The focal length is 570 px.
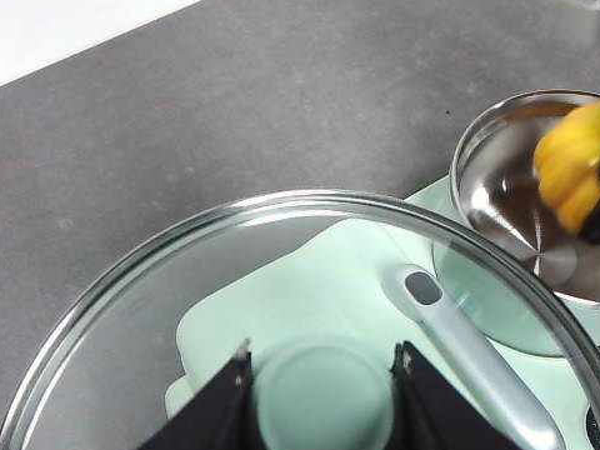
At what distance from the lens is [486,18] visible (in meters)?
0.619

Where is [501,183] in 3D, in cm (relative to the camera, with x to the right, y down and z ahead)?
(13.6, -2.8, 37.8)

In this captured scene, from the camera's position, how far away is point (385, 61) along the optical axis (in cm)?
59.5

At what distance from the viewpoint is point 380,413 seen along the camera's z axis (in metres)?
0.103

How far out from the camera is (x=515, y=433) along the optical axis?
0.291m

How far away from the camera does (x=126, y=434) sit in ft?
1.351

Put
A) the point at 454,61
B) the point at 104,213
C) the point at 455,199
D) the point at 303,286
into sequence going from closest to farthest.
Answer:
1. the point at 455,199
2. the point at 303,286
3. the point at 104,213
4. the point at 454,61

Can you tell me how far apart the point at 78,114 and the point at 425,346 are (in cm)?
43.0

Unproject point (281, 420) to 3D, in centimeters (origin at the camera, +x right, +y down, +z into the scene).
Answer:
(-0.3, 3.5, 10.2)

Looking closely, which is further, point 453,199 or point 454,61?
point 454,61

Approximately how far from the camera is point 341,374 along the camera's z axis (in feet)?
0.351

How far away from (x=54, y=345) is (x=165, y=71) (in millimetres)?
497

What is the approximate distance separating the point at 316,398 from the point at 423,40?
56.8cm

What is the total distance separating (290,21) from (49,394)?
1.828 ft

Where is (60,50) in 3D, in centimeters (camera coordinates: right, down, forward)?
(-25.4, -18.5, 61.9)

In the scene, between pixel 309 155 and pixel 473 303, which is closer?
pixel 473 303

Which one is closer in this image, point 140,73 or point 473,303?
point 473,303

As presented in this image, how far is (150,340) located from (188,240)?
0.953ft

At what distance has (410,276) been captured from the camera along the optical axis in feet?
1.114

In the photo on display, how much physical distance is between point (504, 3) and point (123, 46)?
0.423 metres

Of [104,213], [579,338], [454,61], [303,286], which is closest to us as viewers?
[579,338]

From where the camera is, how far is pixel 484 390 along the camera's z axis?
0.301m

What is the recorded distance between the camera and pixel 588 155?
0.297 metres
